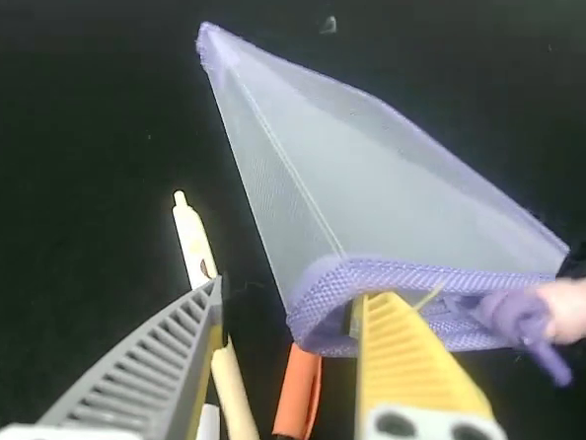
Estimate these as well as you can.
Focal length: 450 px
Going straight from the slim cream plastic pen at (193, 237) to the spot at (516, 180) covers 8.1 in.
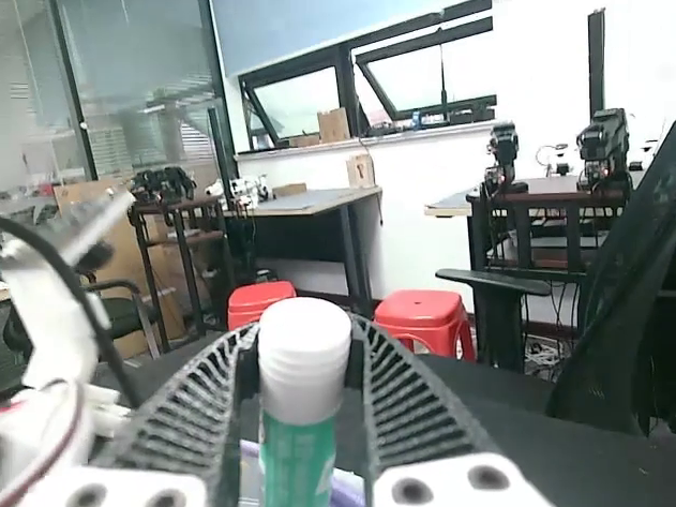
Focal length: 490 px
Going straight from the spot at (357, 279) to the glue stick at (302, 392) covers 89.7 in.
